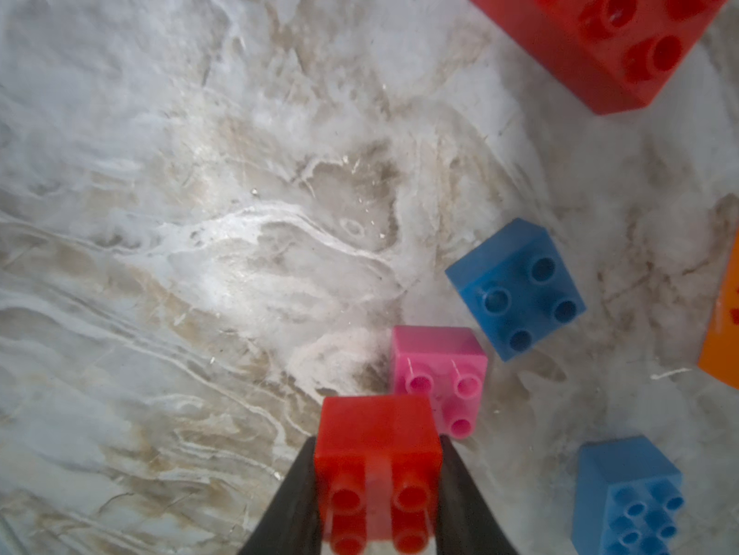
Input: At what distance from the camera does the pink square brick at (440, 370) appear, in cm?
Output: 10.7 cm.
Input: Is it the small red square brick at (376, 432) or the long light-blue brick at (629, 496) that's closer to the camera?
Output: The small red square brick.
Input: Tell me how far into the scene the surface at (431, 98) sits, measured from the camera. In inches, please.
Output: 3.8 in.
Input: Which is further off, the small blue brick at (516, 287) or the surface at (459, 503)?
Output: The small blue brick at (516, 287).
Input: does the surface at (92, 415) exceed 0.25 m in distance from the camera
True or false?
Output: False.
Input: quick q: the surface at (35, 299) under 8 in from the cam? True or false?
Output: True.
